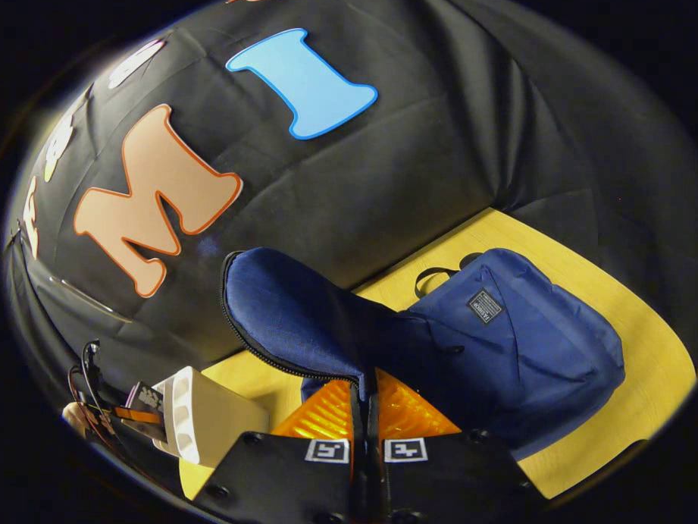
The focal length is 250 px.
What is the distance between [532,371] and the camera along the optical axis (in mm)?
174

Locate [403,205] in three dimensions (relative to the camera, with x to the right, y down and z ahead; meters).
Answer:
(0.098, -0.119, 0.424)

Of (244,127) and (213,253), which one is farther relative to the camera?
(213,253)

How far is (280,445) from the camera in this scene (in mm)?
60

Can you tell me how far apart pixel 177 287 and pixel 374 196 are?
1.441 ft

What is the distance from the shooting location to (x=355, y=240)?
443mm

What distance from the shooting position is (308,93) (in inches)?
11.96

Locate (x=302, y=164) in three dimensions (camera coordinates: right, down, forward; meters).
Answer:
(-0.078, -0.178, 0.356)

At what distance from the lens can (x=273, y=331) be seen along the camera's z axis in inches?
4.85

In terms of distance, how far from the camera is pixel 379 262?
0.49m

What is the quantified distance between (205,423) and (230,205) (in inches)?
15.54

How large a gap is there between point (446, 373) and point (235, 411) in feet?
1.17

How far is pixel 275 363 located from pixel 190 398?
282 mm

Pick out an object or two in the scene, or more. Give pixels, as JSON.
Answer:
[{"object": "blue fabric schoolbag", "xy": [512, 347]}]

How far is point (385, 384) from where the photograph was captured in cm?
11.5

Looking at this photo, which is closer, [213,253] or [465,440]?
[465,440]

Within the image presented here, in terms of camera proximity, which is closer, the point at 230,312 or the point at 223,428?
the point at 230,312

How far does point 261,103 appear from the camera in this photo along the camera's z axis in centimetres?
29.8
